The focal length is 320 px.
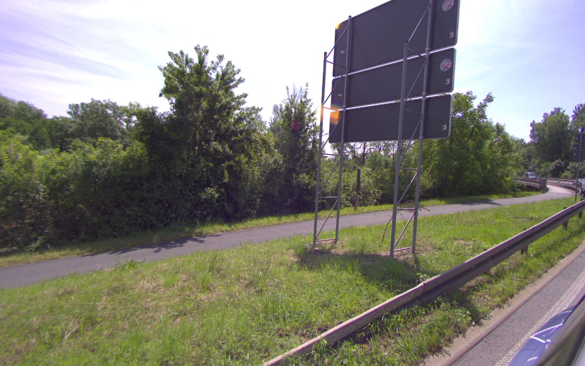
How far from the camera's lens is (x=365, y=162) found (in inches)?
824

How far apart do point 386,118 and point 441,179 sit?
16.6 meters

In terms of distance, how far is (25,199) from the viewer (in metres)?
8.97

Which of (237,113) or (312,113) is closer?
(237,113)

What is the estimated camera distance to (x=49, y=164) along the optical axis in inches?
379

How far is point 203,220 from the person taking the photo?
37.6 ft

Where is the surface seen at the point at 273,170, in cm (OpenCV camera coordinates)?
(-85, -55, 1426)

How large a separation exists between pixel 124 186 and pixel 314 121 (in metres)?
9.35

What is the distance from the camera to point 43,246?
28.7ft

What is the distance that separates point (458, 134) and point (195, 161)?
57.7 ft

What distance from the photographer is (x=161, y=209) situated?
10658mm

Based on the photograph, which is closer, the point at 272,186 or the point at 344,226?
the point at 344,226

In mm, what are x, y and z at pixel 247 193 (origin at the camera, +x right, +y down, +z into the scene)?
(-1797, 391, 12892)

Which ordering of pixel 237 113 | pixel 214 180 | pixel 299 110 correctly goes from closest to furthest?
pixel 214 180 < pixel 237 113 < pixel 299 110

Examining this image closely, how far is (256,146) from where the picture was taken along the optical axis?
15.9m

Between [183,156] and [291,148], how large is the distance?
225 inches

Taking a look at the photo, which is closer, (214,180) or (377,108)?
(377,108)

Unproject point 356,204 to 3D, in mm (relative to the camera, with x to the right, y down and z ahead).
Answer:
(3093, 978, 15673)

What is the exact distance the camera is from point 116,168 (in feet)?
34.0

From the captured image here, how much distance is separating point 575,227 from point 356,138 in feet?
23.8

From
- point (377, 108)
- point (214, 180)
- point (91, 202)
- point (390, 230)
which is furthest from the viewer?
point (214, 180)

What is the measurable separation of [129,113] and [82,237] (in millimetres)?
4020

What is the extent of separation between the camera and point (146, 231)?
10.2 metres
